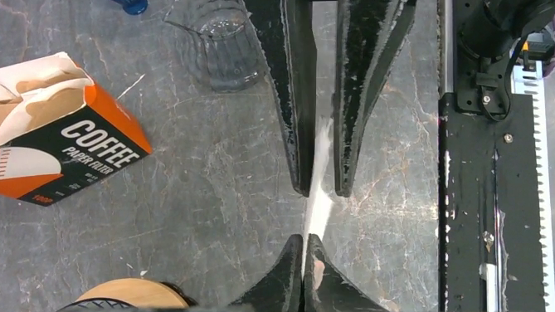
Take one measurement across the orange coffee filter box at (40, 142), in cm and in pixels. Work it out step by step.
True size ~ 14.4 cm
Edges: (3, 68), (67, 195)
Apparent size = sqrt((67 - 3)**2 + (195 - 68)**2) = 142 px
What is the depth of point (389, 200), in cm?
42.2
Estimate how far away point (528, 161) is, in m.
0.435
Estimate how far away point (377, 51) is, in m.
0.100
